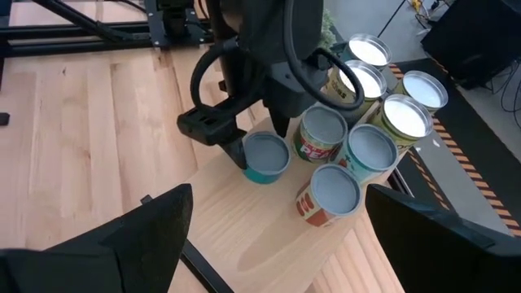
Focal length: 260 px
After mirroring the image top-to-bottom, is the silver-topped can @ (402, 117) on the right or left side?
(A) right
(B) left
A
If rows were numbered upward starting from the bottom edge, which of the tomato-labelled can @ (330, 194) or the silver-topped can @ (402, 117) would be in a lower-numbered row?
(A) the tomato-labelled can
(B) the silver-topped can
A
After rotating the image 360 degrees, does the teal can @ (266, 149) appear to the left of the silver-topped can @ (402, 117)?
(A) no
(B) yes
B
